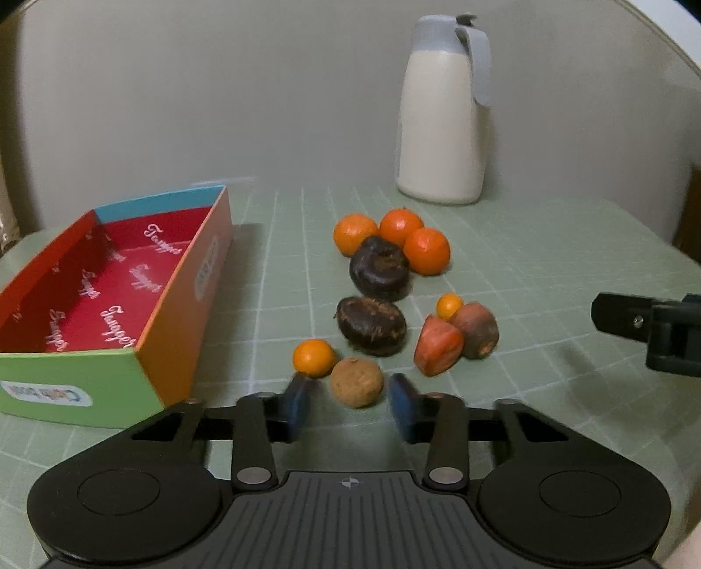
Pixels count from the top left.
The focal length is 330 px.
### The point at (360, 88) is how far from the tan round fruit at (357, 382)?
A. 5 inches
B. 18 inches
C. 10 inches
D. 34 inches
B

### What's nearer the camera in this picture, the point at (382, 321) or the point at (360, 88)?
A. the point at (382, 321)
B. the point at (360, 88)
A

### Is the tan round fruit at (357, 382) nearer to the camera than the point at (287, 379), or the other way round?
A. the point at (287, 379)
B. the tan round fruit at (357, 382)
B

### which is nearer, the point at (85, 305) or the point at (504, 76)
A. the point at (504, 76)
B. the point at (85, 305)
B

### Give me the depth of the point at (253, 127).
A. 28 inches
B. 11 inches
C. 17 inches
C

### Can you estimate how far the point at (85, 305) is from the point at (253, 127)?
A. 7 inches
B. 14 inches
B

